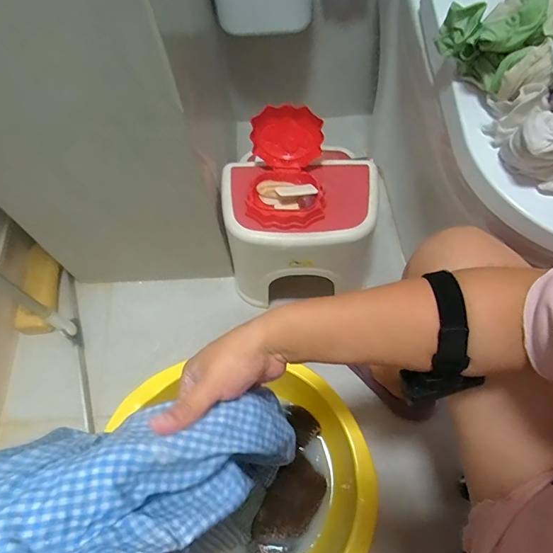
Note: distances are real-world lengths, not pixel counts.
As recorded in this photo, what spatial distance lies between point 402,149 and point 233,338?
0.676 m

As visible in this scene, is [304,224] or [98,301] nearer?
[304,224]

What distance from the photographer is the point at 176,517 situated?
281mm

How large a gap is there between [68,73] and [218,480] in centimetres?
48.1

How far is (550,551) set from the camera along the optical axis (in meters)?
0.290

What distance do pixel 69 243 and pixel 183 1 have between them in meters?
0.489

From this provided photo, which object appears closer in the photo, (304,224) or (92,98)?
(92,98)

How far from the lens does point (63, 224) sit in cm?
72.8

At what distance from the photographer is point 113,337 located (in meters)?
0.854

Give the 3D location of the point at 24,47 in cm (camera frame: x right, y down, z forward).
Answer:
(-27.4, -24.8, 47.3)

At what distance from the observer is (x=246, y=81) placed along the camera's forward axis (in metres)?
0.935

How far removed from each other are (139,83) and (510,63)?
16.31 inches

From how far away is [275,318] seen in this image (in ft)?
1.066

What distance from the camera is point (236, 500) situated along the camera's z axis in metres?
0.311

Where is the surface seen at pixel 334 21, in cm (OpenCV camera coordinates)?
(12.7, -54.4, 90.2)

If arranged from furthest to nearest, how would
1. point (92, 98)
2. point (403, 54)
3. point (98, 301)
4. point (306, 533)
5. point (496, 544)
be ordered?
1. point (98, 301)
2. point (403, 54)
3. point (306, 533)
4. point (92, 98)
5. point (496, 544)

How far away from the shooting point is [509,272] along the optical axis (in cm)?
31.3

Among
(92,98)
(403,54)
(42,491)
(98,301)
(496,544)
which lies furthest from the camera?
(98,301)

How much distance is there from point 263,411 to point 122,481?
123 millimetres

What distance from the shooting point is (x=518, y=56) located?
425 mm

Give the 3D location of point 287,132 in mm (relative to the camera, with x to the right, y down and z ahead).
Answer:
(20, -244, 711)

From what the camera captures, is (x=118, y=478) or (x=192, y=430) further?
(x=192, y=430)

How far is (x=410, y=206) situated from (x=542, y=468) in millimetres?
569
